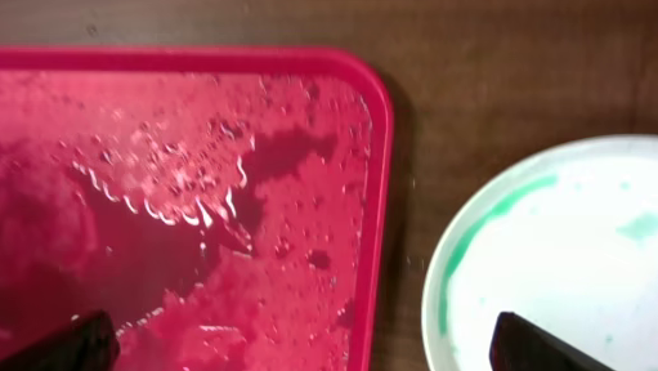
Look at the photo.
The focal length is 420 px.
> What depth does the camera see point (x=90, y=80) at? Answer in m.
About 0.309 m
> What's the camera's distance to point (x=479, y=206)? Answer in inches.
About 8.8 in
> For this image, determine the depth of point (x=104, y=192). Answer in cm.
About 30.1 cm
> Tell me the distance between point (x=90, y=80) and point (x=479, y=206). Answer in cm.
About 29.1 cm
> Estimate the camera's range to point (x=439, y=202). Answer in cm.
About 25.5 cm
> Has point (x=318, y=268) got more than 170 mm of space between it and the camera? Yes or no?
Yes
